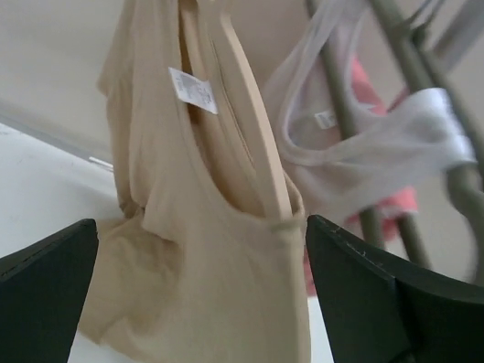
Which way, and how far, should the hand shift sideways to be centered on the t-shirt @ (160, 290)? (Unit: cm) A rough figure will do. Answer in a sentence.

The left/right gap between the gripper fingers and the t-shirt @ (160, 290) measures 7 cm to the left.

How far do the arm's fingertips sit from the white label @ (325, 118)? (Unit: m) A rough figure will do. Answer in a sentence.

The white label @ (325, 118) sits 0.19 m from the gripper's fingertips.

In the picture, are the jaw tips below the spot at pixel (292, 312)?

No.

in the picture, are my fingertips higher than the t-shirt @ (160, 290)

Yes.

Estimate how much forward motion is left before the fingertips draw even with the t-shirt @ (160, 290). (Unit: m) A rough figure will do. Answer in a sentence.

Along the gripper's pointing direction, the t-shirt @ (160, 290) lies ahead of the fingertips by 0.14 m.

